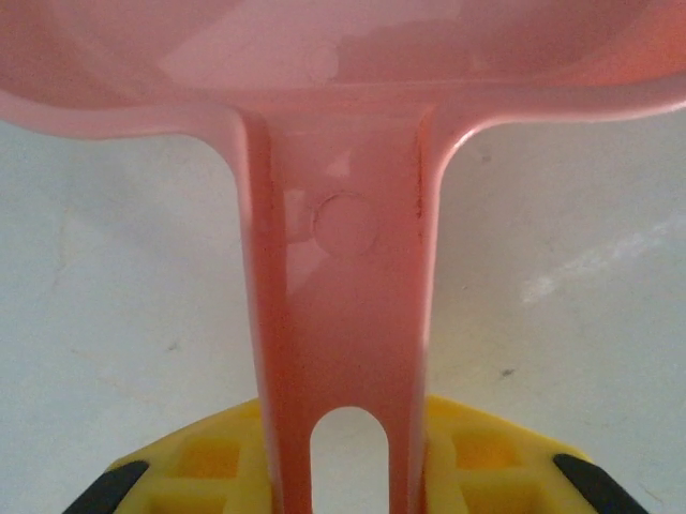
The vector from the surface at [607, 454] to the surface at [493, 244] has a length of 61 millimetres.
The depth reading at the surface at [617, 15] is 75 millimetres.
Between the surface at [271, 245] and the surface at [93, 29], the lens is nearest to the surface at [271, 245].
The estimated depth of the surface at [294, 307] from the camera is 68 millimetres.
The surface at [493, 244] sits 90 millimetres from the camera.
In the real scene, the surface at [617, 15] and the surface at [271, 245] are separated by 75 millimetres, point to point.
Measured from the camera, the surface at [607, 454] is 101 millimetres away.
